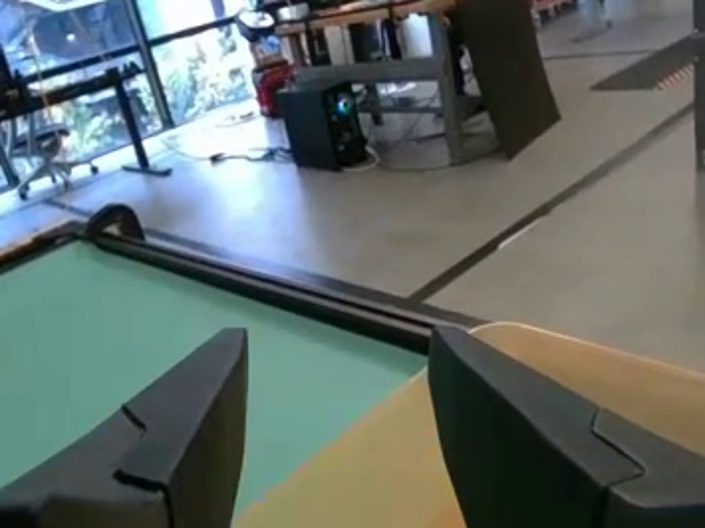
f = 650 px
Q: Is point 612,251 nearer the camera than point 400,34, or is it the reverse?
A: point 612,251
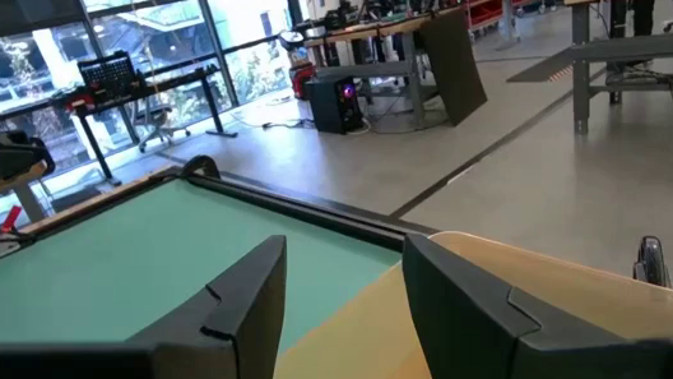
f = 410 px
Q: Is point 391,31 nearer the camera than point 511,291, or is it the reverse?
A: point 511,291
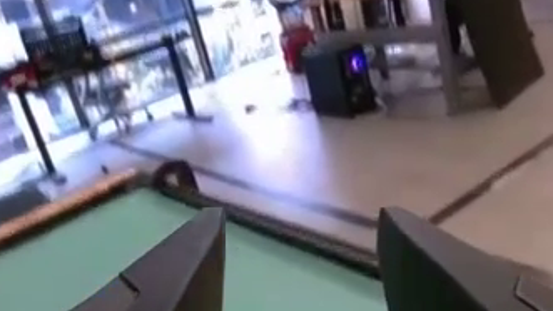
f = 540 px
Q: Is point 291,161 nearer the camera than point 358,77, or is it the reverse?
A: point 291,161
